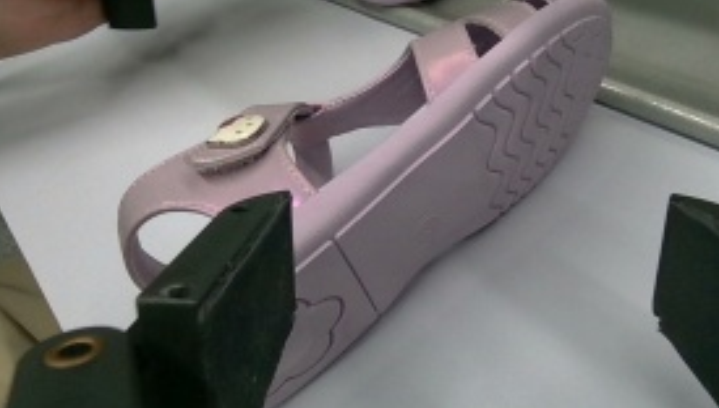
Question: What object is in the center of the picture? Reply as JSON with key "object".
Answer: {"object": "sandal"}

Question: distance camera the spot at pixel (500,64)
Answer: about 5.8 inches

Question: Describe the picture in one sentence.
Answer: A light pink sandal with a patterned sole lies on its side on a white surface, between the black jaws of a gripper.

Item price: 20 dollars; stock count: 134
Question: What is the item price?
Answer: 20 dollars

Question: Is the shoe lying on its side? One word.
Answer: Yes

Question: Estimate how far from the lens the pink sandal @ (390,158) is.
Answer: about 5.7 inches

Question: Depth check: is the spot at pixel (702,370) in front of the spot at pixel (424,139) from the camera's point of view? Return a boolean.
Answer: true

Question: Calculate the distance from the pink sandal @ (390,158) to the spot at pixel (343,147).
Answer: about 4.1 inches

